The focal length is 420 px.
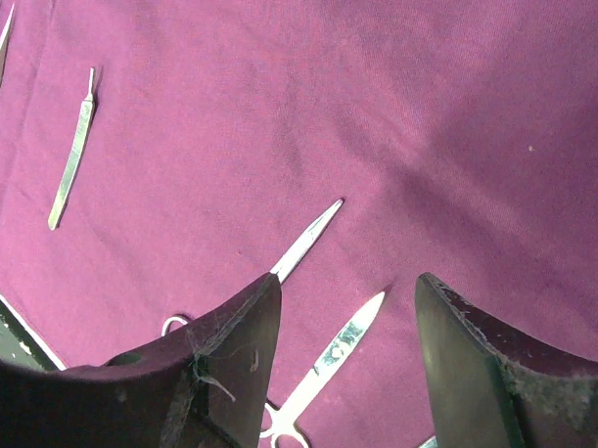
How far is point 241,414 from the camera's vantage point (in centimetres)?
9.8

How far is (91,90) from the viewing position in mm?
271

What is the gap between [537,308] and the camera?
162 millimetres

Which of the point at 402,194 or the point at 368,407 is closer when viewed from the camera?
the point at 402,194

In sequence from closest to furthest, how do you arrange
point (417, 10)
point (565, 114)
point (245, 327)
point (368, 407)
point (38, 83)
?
point (245, 327) → point (565, 114) → point (417, 10) → point (368, 407) → point (38, 83)

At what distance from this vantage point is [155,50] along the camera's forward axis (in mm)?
241

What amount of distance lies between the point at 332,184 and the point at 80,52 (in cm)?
18.4

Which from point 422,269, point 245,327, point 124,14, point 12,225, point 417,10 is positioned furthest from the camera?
point 12,225

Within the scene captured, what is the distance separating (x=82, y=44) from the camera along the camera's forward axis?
269 millimetres

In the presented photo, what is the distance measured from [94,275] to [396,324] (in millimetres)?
219

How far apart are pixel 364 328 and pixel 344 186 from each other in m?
0.07

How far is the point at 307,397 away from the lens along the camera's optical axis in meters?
0.23

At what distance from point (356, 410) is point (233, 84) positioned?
18.0cm

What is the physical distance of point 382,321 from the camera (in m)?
0.20

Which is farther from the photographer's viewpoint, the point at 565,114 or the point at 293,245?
the point at 293,245

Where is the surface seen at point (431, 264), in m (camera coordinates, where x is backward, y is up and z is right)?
(-0.183, -0.018, 0.059)

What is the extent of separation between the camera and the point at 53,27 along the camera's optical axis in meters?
0.28

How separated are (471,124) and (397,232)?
56 mm

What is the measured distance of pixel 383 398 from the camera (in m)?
0.21

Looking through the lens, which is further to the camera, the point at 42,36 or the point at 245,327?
the point at 42,36

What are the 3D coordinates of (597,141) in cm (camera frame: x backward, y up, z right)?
(-14.1, 3.0, 10.8)

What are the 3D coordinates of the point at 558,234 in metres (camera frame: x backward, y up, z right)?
(-0.154, -0.004, 0.101)

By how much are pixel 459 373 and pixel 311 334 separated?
0.14 m
